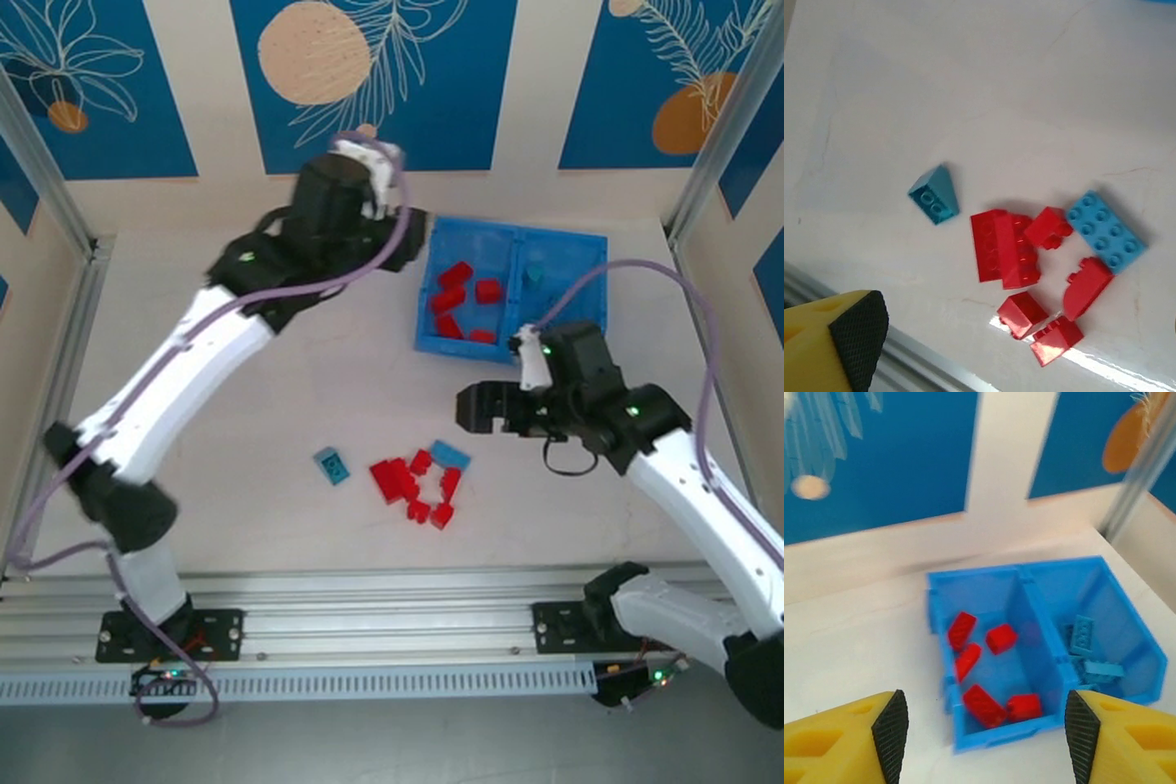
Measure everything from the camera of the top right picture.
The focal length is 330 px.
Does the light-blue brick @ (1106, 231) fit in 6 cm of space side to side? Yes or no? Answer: yes
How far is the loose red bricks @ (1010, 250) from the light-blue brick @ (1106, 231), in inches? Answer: Just about 3.3 in.
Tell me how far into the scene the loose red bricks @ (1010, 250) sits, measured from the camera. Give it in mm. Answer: 287 mm.
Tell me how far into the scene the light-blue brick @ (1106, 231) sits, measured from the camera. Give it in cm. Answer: Approximately 26.1 cm.
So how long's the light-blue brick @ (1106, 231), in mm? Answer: Maybe 64 mm.
